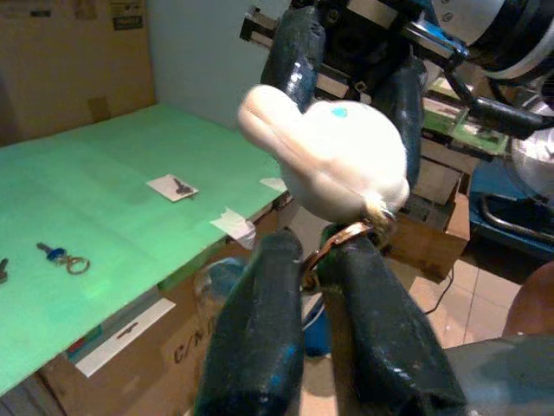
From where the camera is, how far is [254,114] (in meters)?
0.09

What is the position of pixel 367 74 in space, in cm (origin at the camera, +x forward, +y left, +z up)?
(15.2, -3.8, 5.9)

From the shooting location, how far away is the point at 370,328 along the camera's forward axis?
2.41 inches

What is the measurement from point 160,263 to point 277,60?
37.3 centimetres

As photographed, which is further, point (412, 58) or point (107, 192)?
point (107, 192)

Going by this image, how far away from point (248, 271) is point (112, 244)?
0.43 metres

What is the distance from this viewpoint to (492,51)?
0.736 feet

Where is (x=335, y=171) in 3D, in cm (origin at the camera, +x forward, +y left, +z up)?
(8.1, -1.3, 0.9)

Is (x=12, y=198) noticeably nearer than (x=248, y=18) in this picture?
No

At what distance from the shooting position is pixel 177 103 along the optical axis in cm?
85.4

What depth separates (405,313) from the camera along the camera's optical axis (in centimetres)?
6.5

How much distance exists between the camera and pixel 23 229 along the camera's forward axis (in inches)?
17.91

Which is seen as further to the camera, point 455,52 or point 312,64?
point 455,52

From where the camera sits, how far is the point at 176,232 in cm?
48.8

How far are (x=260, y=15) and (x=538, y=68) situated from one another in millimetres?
196

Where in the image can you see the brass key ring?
[347,233]

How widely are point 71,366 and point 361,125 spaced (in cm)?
48.1

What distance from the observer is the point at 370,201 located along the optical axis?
82 mm
